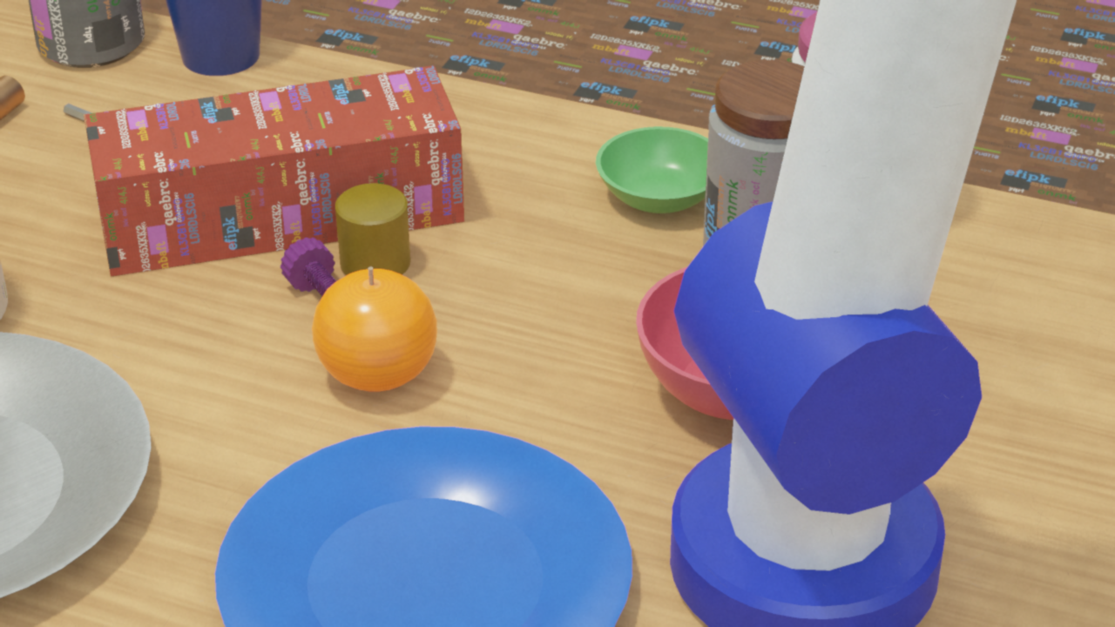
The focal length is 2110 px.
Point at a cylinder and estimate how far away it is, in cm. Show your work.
Pixel: (373, 229)
Edges: (337, 231), (408, 228)
Apparent size = sqrt((408 - 337)**2 + (231 - 228)**2) = 71 px
Real size ~ 3.9 cm
Distance = focal length * real size / apparent size = 2110 * 3.9 / 71 = 115.9 cm
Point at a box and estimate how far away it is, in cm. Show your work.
Pixel: (269, 166)
Edges: (96, 195), (461, 139)
Apparent size = sqrt((461 - 96)**2 + (195 - 139)**2) = 369 px
Real size ~ 20.6 cm
Distance = focal length * real size / apparent size = 2110 * 20.6 / 369 = 117.8 cm
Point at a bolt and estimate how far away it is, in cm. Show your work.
Pixel: (308, 266)
Edges: (291, 284), (328, 250)
Apparent size = sqrt((328 - 291)**2 + (284 - 250)**2) = 50 px
Real size ~ 2.8 cm
Distance = focal length * real size / apparent size = 2110 * 2.8 / 50 = 118.2 cm
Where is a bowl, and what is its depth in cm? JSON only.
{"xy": [655, 168], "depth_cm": 128.1}
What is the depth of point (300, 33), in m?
3.279
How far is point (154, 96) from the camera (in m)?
1.357
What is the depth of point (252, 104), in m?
1.224
